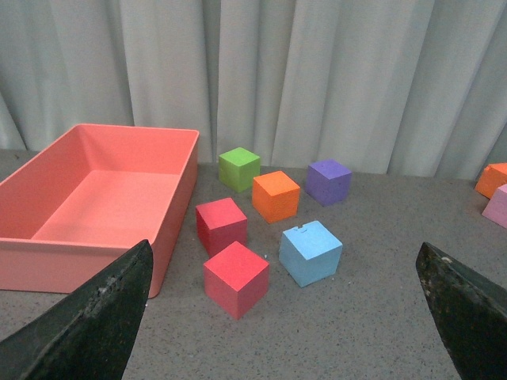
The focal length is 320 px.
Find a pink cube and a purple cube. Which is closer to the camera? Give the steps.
Pink cube: at (236, 275), depth ~ 37.7 cm
Purple cube: at (328, 178), depth ~ 57.5 cm
Compare the depths: 37.7 < 57.5
Closer to the camera: pink cube
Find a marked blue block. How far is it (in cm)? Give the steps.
Position in the image: (310, 249)
Opposite edges: (282, 264), (339, 239)
Span in pixels = sqrt((339 - 282)**2 + (264 - 239)**2) = 62 px
True span ~ 8.9 cm
Distance from the camera = focal length * true span / span in pixels = 320 * 8.9 / 62 = 45.9 cm
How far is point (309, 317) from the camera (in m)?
0.400
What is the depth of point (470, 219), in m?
0.600
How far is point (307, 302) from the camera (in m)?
0.419
